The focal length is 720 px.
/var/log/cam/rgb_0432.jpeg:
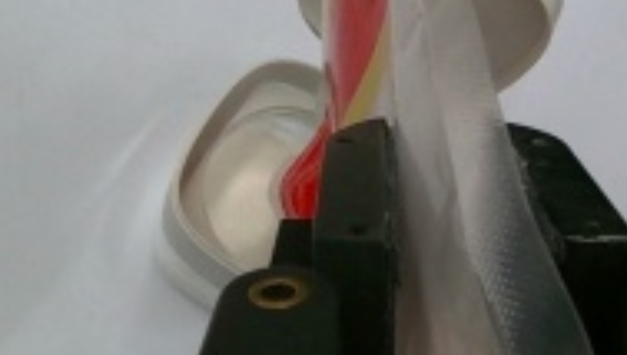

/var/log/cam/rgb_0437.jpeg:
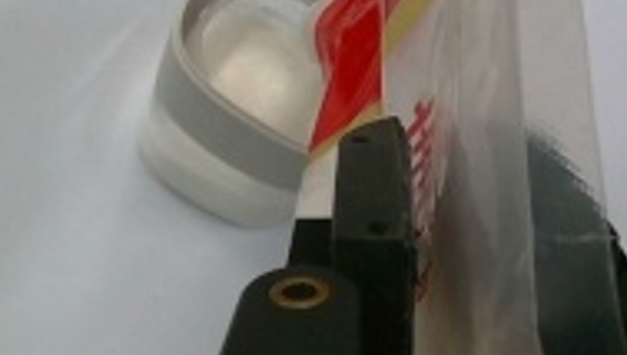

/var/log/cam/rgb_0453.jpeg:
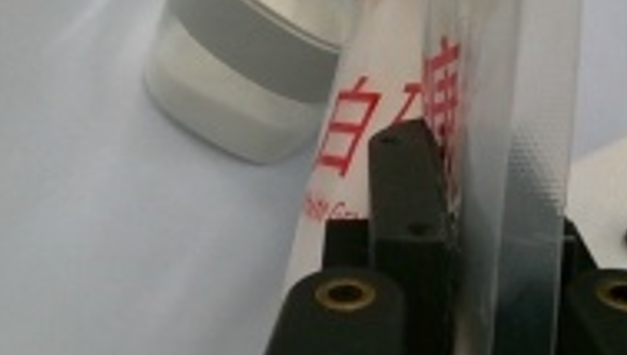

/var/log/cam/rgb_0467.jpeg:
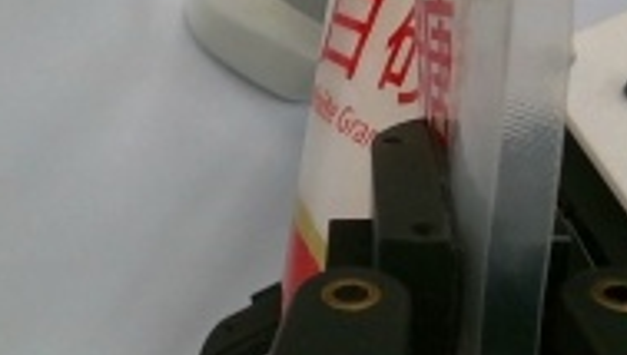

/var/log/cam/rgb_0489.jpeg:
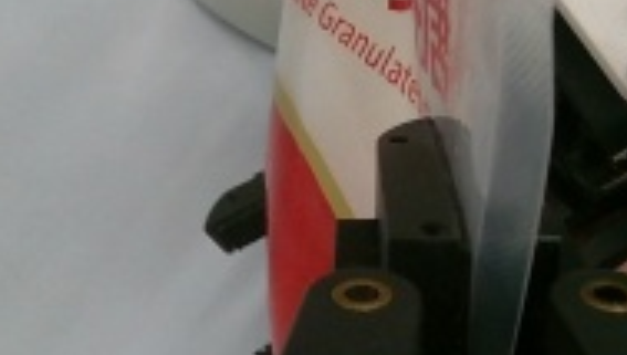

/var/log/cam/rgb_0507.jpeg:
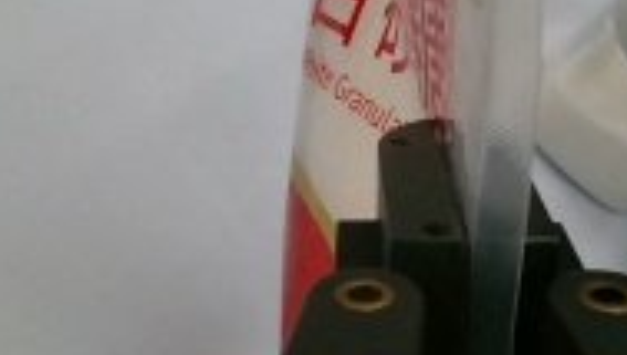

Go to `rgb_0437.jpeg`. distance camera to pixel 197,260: 11.7 inches
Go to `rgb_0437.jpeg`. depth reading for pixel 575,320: 2.7 inches
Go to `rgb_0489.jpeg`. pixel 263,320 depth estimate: 11.1 inches
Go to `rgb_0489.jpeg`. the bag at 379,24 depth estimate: 5.4 inches
